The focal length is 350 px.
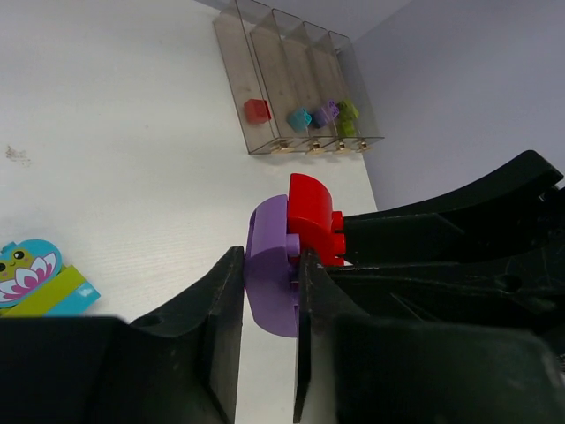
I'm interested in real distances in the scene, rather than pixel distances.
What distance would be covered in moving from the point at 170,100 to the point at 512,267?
0.424 meters

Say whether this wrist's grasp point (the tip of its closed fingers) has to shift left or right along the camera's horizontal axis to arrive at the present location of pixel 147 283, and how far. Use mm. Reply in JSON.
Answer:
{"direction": "left", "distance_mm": 135}

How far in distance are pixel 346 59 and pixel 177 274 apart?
25.93 inches

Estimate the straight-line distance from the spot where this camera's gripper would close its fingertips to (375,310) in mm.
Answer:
54

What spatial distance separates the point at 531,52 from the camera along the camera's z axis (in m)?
0.570

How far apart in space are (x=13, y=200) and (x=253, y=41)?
0.446 m

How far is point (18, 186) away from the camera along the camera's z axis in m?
0.311

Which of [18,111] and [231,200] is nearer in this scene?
[18,111]

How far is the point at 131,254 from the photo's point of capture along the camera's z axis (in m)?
0.365

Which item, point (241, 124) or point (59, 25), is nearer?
point (59, 25)

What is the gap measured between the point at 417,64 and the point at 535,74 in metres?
0.210

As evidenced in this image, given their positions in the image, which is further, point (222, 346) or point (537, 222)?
point (537, 222)

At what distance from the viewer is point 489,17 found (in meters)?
0.605

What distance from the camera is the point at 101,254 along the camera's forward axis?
344mm

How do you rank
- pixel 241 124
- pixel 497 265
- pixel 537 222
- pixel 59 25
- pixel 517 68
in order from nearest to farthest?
pixel 497 265, pixel 537 222, pixel 59 25, pixel 241 124, pixel 517 68

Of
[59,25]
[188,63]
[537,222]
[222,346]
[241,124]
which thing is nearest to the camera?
[222,346]

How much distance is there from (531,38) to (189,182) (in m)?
0.605

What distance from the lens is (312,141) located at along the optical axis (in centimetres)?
55.0

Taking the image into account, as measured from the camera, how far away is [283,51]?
63.6cm

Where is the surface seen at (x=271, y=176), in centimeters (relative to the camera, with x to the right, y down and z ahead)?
(-1.2, -6.4, 53.9)

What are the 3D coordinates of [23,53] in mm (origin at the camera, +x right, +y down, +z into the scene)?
(-254, -163, 339)

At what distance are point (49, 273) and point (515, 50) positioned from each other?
745 millimetres

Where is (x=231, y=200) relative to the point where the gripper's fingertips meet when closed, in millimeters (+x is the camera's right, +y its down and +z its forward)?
(-59, -41, 325)

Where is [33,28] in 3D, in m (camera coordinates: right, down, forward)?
(-0.253, -0.194, 0.351)

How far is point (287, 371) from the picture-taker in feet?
1.535

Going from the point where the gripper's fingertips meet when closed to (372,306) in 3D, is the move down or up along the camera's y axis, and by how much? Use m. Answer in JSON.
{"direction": "down", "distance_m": 0.022}

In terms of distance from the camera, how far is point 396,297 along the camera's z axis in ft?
0.479
